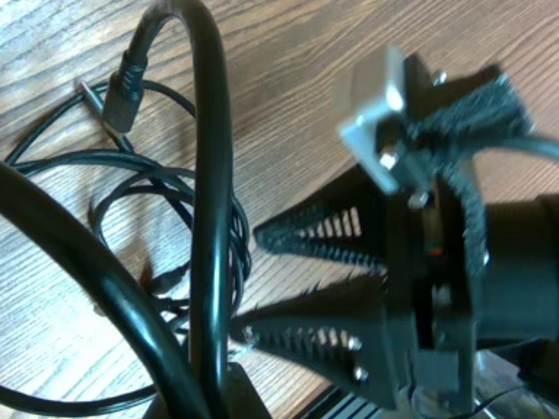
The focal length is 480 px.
### What's the 3D distance pixel (x=321, y=95) to pixel (x=442, y=170)?
A: 0.121 m
B: 0.201 m
C: 0.073 m
D: 0.334 m
B

### Pixel (x=321, y=95) and pixel (x=83, y=170): which of them is farther from the lens?
A: pixel (x=83, y=170)
B: pixel (x=321, y=95)
B

### What's the z-distance of pixel (x=332, y=269) from the camera?
A: 0.049 m
B: 0.201 m
C: 0.408 m
D: 0.099 m
C

### the depth at pixel (x=390, y=305)?
A: 0.120 m
B: 0.172 m
C: 0.247 m
D: 0.355 m
B

